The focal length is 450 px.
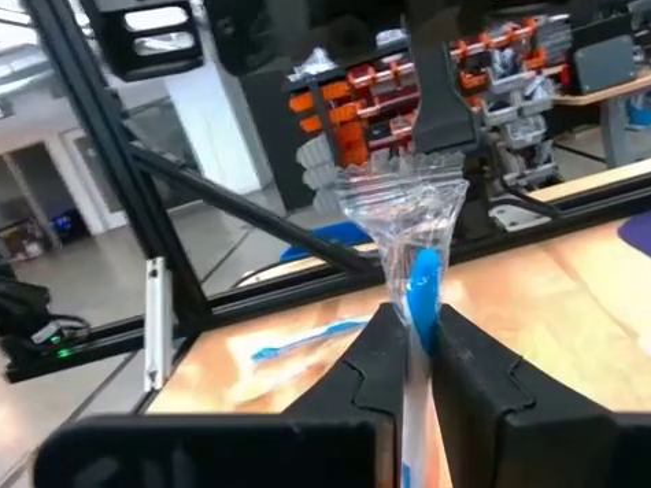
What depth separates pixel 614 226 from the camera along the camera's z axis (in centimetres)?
44.6

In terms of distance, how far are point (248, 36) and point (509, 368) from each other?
0.137 m

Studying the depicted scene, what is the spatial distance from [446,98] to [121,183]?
368 millimetres

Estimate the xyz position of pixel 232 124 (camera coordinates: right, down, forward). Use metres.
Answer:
(-0.989, -1.291, 4.872)

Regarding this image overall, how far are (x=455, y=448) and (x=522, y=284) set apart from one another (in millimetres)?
372

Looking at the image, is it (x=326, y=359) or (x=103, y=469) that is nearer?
(x=103, y=469)

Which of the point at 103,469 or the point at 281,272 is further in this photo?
the point at 281,272

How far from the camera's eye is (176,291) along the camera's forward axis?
21.61 inches

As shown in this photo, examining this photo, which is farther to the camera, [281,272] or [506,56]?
[506,56]

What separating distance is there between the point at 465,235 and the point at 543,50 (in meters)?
1.873

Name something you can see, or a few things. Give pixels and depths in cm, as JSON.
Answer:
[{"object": "wrapped blue toothbrush", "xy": [415, 302], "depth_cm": 9.3}]

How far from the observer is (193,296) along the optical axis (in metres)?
0.555

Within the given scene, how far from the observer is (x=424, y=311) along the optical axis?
9.2 cm

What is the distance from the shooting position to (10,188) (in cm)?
495.9

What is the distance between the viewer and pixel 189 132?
489.5cm

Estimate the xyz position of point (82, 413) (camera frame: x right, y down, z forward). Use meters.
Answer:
(-1.217, 0.856, 2.339)

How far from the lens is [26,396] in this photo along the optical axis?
2.774m

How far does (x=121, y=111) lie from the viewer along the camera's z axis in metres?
0.495
